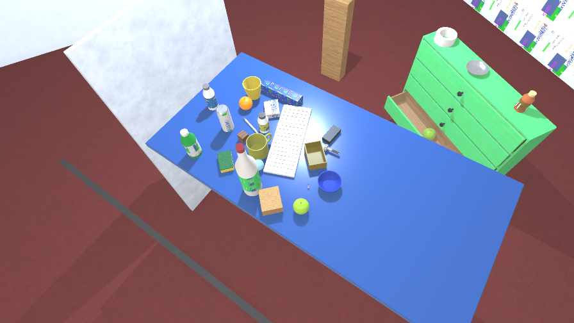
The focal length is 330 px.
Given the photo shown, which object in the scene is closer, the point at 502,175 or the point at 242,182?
the point at 242,182

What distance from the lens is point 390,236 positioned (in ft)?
3.897

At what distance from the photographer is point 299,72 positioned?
9.241 feet

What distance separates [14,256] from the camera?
6.954ft

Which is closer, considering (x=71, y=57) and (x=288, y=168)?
(x=71, y=57)

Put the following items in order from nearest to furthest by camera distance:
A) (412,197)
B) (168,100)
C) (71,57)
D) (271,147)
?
(71,57), (412,197), (271,147), (168,100)

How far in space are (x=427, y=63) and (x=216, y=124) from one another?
1331mm

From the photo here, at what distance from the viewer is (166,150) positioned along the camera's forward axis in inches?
56.42

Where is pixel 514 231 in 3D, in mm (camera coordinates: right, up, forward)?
(1406, -434, 2028)

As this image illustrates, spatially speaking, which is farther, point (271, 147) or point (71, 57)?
point (271, 147)

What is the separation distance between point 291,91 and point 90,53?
0.800 metres

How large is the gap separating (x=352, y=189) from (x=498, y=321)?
127.6 centimetres

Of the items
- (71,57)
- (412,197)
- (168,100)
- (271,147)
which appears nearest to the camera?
(71,57)

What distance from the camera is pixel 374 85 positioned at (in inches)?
106.05

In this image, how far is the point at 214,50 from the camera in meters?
1.635

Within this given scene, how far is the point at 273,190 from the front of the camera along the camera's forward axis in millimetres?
1261

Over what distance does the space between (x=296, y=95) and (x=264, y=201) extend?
54.0 centimetres

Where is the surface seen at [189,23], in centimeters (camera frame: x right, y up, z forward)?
(-42.2, 59.6, 141.5)

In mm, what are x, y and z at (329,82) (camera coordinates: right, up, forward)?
(356, 655, 2735)

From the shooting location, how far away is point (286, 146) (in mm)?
1389

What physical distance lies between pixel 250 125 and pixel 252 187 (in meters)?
0.349

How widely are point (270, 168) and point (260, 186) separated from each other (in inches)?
4.06

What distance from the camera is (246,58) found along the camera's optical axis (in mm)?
1698
